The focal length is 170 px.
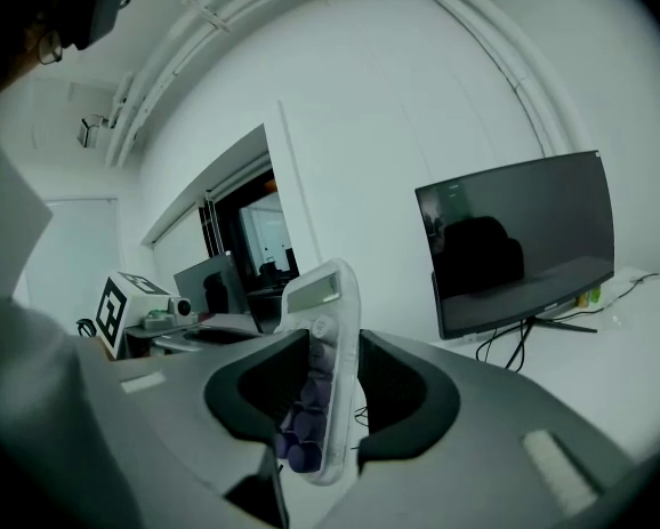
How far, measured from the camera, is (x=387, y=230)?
570 millimetres

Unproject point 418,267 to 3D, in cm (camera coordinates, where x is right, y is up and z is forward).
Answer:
(30.5, -1.5, 55.6)

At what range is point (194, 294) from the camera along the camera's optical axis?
2.309ft

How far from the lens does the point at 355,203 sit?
1.929ft

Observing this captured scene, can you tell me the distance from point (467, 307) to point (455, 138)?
0.554 meters

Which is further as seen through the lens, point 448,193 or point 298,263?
point 298,263

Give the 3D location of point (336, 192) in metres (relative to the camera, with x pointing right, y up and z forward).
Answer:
(0.022, 0.265, 0.602)

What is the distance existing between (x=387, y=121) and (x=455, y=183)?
0.400 meters

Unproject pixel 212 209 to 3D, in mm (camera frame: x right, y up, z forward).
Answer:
(-858, 385, 1093)

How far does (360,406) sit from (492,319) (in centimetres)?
38.7

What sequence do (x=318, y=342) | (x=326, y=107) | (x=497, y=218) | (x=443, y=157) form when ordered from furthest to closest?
(x=326, y=107) → (x=443, y=157) → (x=497, y=218) → (x=318, y=342)

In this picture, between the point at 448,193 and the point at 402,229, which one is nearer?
the point at 448,193

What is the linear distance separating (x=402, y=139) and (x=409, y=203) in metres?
0.234

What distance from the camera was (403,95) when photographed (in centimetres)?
43.8

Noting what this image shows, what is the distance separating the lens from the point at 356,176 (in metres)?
0.567

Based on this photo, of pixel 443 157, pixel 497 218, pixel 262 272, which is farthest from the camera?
pixel 262 272

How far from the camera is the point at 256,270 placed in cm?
112.4

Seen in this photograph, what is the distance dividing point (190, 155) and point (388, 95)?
1246 mm

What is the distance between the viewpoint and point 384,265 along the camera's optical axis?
59.5cm

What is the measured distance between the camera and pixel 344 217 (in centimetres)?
61.1

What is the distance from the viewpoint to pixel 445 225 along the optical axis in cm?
31.9

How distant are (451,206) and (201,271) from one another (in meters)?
0.859

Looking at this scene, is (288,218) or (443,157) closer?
(443,157)
